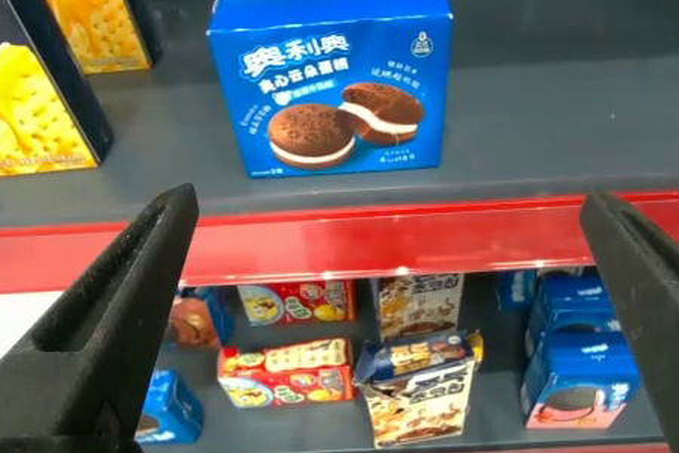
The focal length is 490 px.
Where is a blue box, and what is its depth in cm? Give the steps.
Position in the image: (328, 26)
Edge pixels: (218, 68), (448, 57)
Span in the image = sqrt((448 - 218)**2 + (68 - 57)**2) = 230 px
Actual span ~ 11.1 cm
Distance = focal length * actual span / span in the image = 490 * 11.1 / 230 = 23.6 cm
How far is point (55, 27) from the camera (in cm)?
27.6
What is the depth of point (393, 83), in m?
0.246
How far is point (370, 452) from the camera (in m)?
0.582
